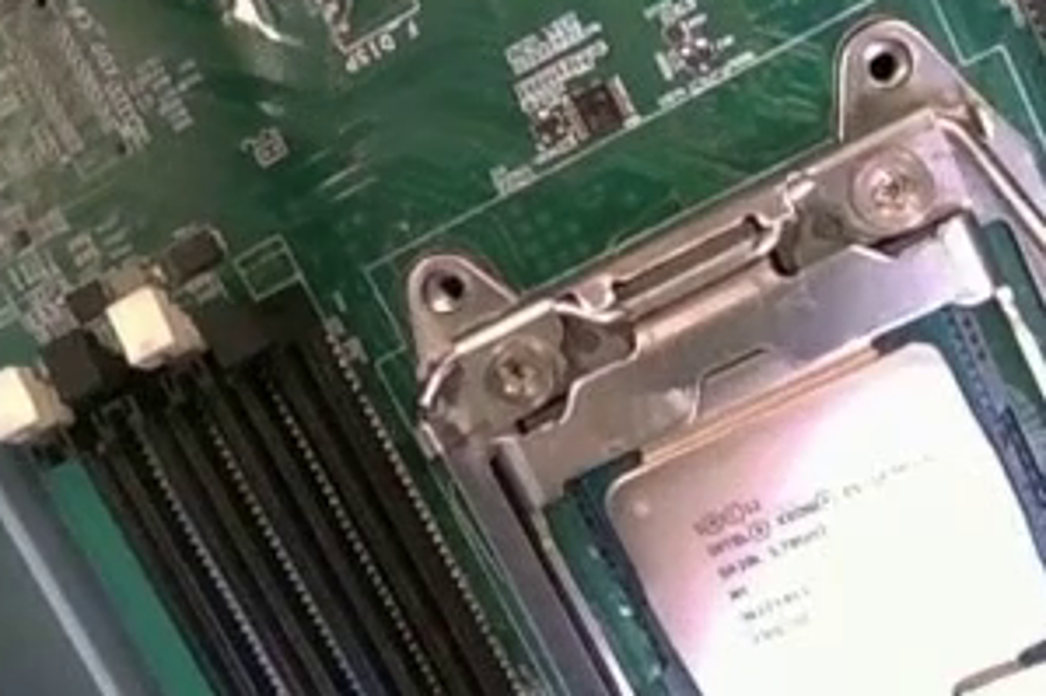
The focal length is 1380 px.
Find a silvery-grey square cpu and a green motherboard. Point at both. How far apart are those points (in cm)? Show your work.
Silvery-grey square cpu: at (841, 561), depth ≈ 16.2 cm
Green motherboard: at (379, 22), depth ≈ 16.3 cm
Difference in the image plane ≈ 8.4 cm
Depth difference = 16.3 - 16.2 = 0.1 cm
Distance = sqrt(difference in the image plane^2 + depth difference^2) = sqrt(8.4^2 + 0.1^2) = 8.4 cm
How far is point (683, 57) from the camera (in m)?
0.157
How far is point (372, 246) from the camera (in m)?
0.171
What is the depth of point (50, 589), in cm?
18.6
